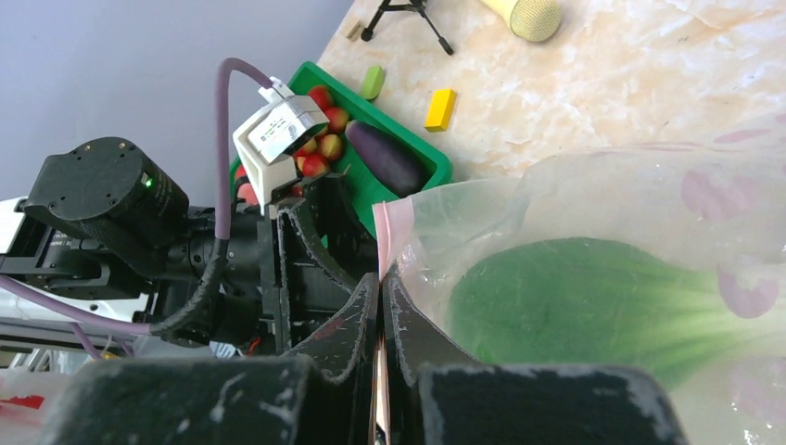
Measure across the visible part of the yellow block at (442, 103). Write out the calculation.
Actual size: about 5.4 cm
Opposite edges: (434, 131), (447, 89)
Apparent size = sqrt((447 - 434)^2 + (131 - 89)^2) = 44 px
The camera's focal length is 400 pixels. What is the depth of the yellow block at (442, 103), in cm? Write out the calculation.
Distance from the camera = focal length * actual size / apparent size = 400 * 5.4 / 44 = 49.1 cm
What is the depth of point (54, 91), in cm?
55.9
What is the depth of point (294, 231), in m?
0.238
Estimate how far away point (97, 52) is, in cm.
57.1
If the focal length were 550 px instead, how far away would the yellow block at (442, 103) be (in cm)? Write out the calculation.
Distance from the camera = focal length * actual size / apparent size = 550 * 5.4 / 44 = 67.5 cm
